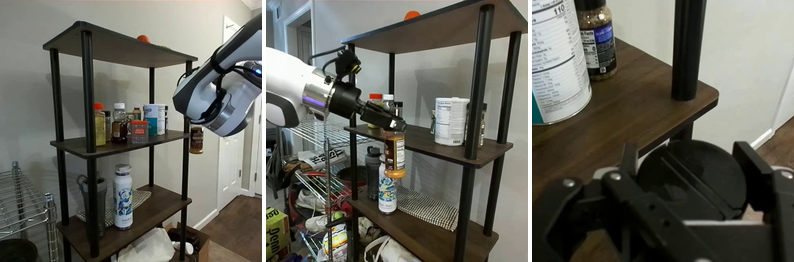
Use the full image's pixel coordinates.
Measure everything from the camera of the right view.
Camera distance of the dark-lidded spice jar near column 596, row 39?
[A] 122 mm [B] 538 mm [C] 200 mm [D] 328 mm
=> D
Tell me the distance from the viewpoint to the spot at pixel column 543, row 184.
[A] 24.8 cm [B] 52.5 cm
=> A
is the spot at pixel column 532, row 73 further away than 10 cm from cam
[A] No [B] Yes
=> B
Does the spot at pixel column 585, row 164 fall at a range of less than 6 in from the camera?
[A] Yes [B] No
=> B
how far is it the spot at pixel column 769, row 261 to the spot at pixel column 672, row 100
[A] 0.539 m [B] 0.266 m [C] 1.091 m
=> B
